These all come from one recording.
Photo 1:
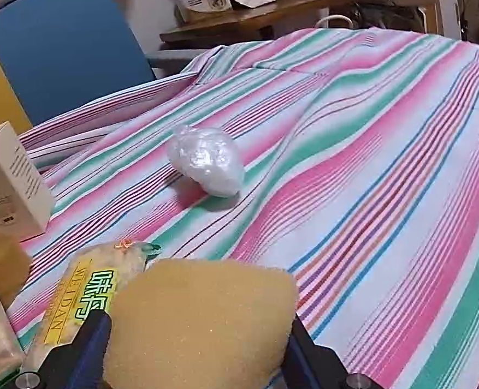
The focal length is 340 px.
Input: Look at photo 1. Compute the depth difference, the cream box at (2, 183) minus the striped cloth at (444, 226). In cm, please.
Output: 6.8 centimetres
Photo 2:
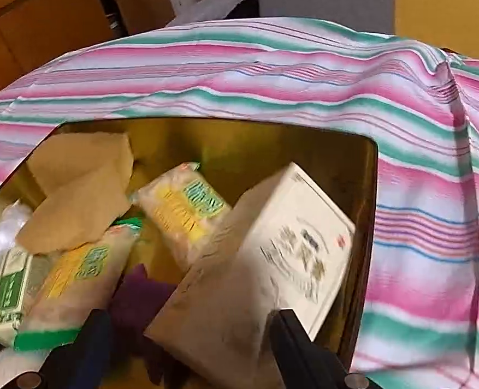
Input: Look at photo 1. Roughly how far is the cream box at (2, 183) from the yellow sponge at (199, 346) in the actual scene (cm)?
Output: 22.3 centimetres
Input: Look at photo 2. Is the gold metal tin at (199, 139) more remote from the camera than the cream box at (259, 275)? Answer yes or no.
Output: Yes
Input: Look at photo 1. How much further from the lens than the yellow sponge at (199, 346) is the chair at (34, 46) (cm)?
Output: 62.0 centimetres
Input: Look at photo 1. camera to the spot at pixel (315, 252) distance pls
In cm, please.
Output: 15.9 centimetres
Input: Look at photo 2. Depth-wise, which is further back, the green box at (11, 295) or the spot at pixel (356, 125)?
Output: The spot at pixel (356, 125)
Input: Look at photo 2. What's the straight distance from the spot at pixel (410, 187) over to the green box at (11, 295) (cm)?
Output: 27.7 centimetres
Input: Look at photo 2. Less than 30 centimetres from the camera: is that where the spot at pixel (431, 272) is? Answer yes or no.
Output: Yes
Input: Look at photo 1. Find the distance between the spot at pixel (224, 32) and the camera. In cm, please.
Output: 84.9 centimetres
